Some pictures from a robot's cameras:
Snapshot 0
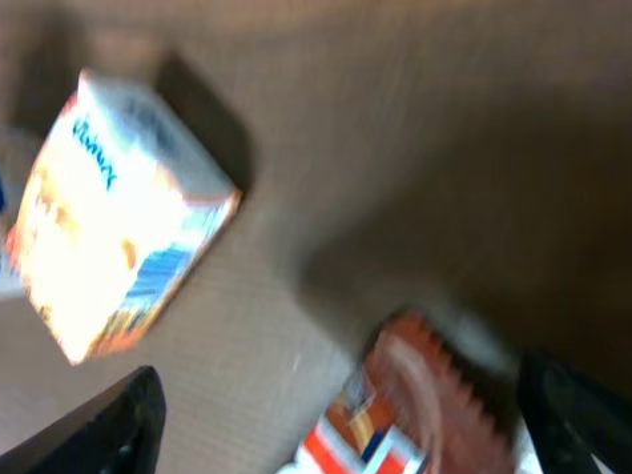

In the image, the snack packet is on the left.
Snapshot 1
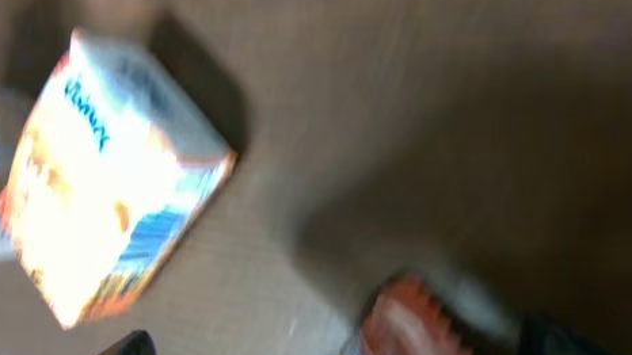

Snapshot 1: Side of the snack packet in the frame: left.
